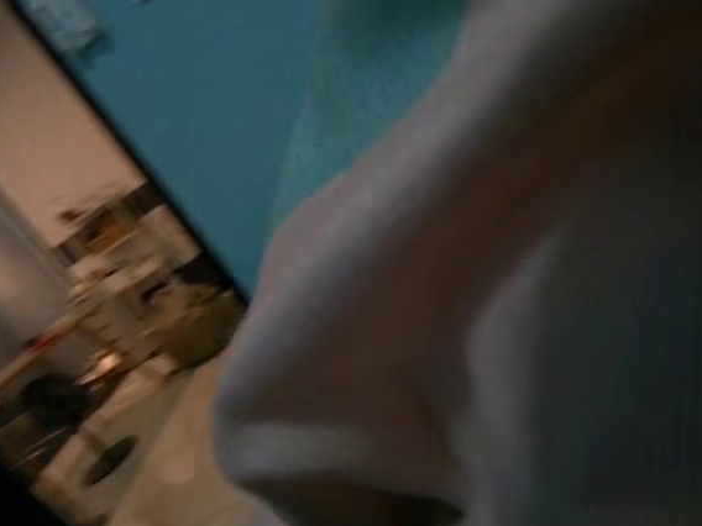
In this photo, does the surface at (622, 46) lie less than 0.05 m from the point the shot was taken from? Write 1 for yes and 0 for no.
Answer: 0
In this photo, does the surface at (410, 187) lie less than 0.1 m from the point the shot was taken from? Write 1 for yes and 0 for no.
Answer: 1
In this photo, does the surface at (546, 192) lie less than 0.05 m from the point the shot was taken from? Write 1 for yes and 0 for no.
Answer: 0
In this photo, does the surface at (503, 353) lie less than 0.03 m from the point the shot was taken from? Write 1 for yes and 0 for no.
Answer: 0
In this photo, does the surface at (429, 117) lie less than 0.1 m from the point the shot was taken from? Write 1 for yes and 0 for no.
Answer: 1
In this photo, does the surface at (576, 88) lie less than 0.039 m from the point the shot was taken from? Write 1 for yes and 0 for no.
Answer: 0
